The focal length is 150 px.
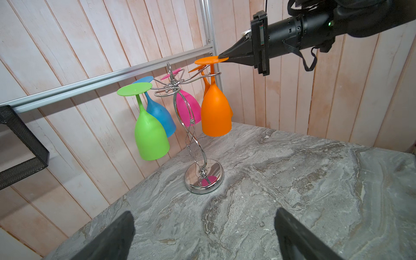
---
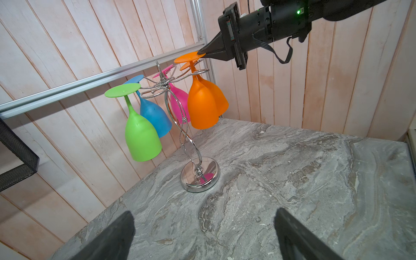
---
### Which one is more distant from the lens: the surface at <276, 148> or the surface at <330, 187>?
surface at <276, 148>

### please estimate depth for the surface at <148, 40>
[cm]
58.4

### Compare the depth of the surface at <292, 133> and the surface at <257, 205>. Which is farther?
surface at <292, 133>

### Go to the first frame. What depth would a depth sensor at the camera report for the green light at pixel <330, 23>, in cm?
23.9

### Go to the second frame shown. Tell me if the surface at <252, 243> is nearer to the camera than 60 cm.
yes

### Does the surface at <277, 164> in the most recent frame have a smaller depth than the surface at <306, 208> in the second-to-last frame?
no

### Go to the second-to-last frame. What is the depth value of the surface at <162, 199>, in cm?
49.5

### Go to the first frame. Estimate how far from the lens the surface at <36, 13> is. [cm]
37.2

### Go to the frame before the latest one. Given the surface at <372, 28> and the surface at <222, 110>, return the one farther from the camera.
surface at <222, 110>

